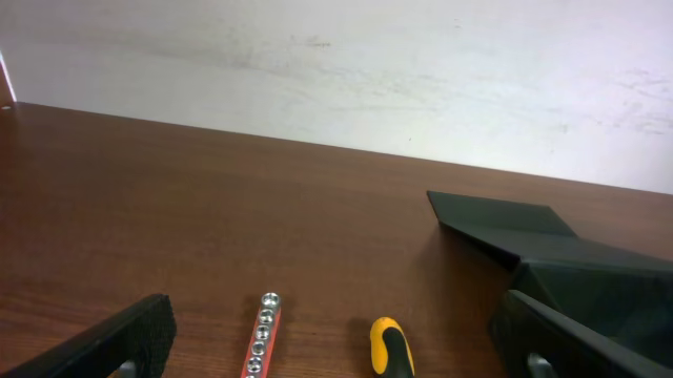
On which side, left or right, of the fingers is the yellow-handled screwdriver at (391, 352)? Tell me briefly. From the hand's current position, the yellow-handled screwdriver at (391, 352) is to the right.
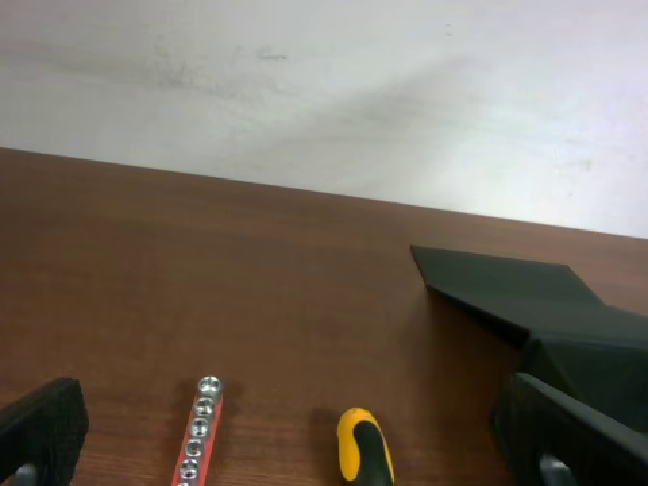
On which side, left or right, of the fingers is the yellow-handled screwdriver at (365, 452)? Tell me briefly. From the hand's current position, the yellow-handled screwdriver at (365, 452) is to the right.
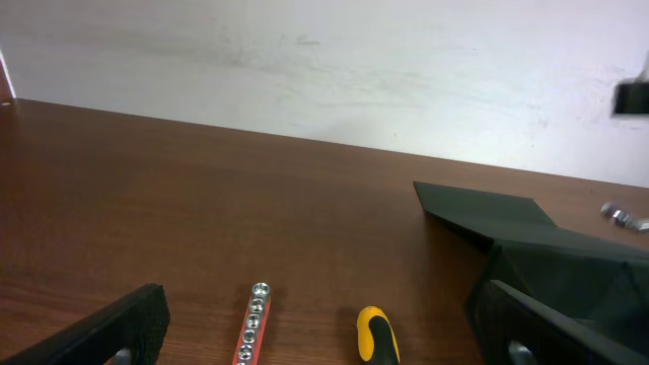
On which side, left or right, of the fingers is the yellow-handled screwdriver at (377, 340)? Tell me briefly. From the hand's current position, the yellow-handled screwdriver at (377, 340) is to the right.
